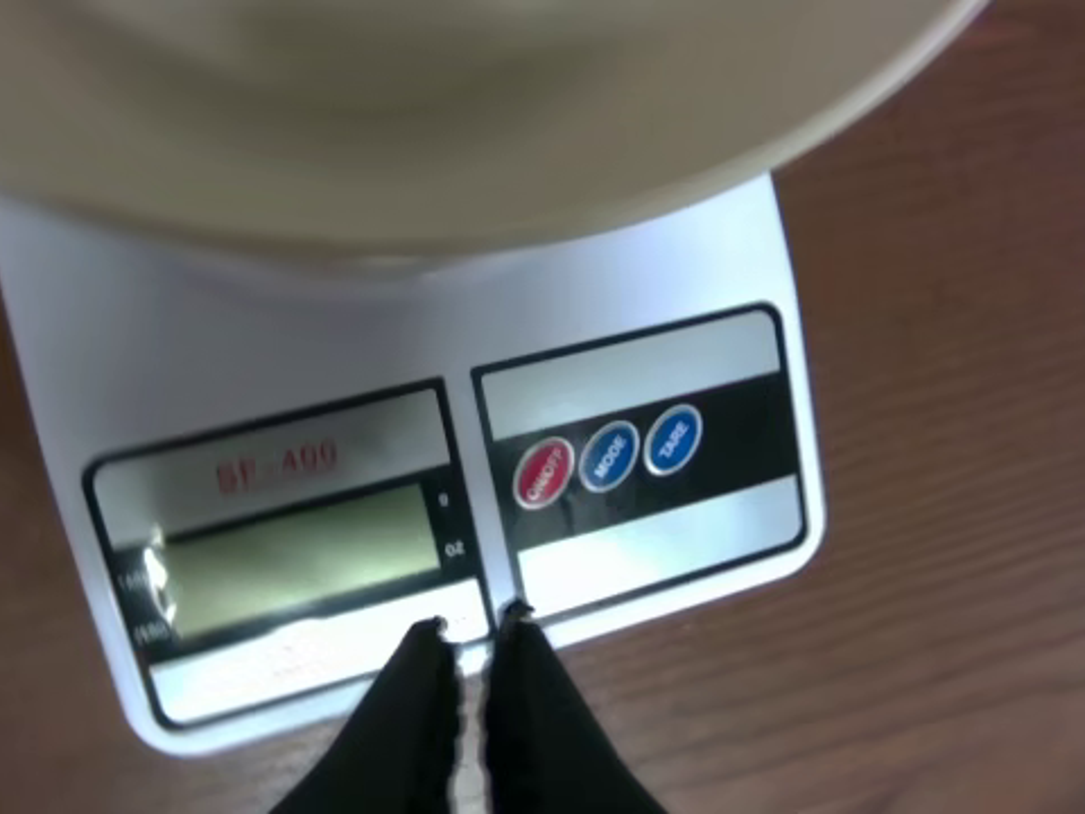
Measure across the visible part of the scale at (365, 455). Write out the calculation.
Physical size ≈ 14.9 cm
Edge pixels: (52, 484), (795, 298)
Size in pixels = √((795 - 52)² + (484 - 298)²) = 766 px
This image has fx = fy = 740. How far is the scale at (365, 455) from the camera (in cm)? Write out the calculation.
Depth = focal length · physical size / size in pixels = 740 · 14.9 / 766 = 14.4 cm
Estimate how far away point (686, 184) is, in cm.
6.6
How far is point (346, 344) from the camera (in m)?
0.137
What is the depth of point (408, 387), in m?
0.140
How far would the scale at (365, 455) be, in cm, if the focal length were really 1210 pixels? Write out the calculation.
Depth = focal length · physical size / size in pixels = 1210 · 14.9 / 766 = 23.5 cm
